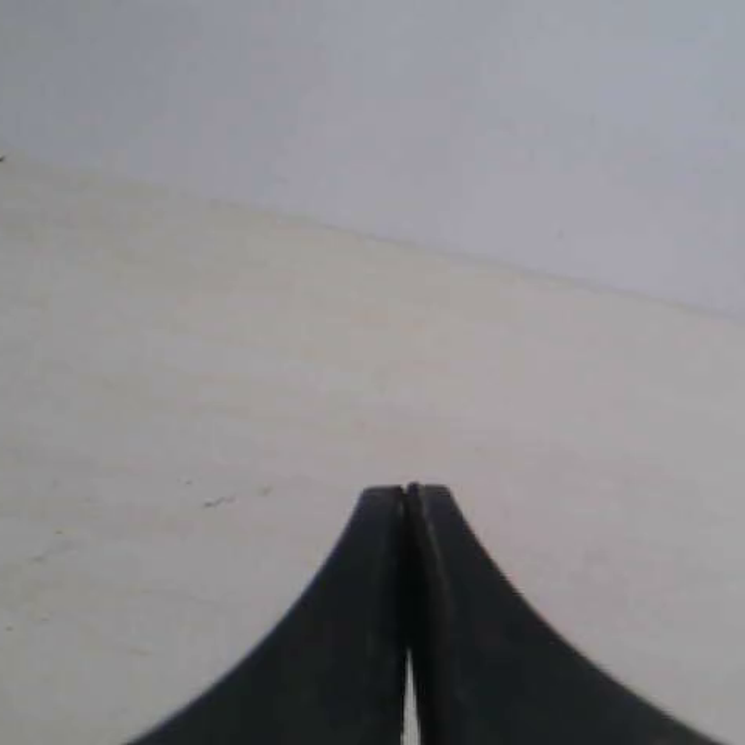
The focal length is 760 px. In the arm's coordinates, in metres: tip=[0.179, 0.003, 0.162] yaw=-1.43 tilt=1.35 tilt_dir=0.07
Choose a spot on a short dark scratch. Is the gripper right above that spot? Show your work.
Short dark scratch: pixel (222, 500)
Going straight down, the gripper lands: below the picture
Offset right in the picture ≈ -0.030 m
Offset up in the picture ≈ 0.185 m
Picture right, in the arm's axes = (cos(yaw), sin(yaw)) = (cos(-1.43), sin(-1.43)) = (0.140, -0.990)
Picture up, in the arm's axes = (-sin(yaw), cos(yaw)) = (0.990, 0.140)
Move = offset right * picture right + offset up * picture up = -0.030 * (0.140, -0.990) + 0.185 * (0.990, 0.140) = (0.179, 0.056) m
Target = tip + move = (0.179, 0.003) + (0.179, 0.056) = (0.358, 0.059) m
Length of the move = sqrt(0.179^2 + 0.056^2) = 0.188 m
Lined up (within 0.02 m)? 0.188 >= 0.02, so no
